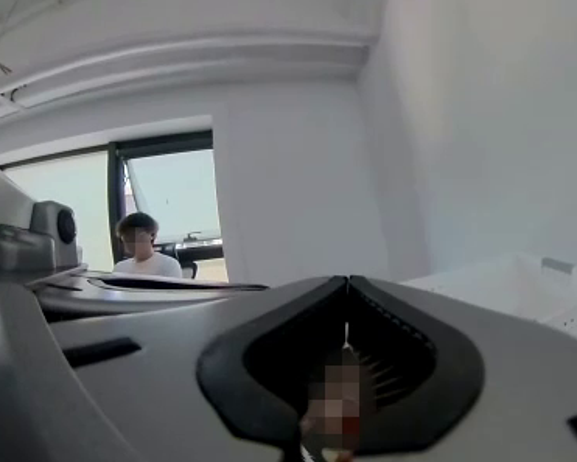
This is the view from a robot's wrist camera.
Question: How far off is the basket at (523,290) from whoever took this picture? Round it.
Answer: 35 cm

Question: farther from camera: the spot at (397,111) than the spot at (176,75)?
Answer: no

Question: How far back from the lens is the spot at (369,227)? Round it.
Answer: 153 cm

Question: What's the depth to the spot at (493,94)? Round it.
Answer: 42 cm

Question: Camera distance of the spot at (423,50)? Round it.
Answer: 64 cm

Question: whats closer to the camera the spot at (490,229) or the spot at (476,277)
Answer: the spot at (476,277)

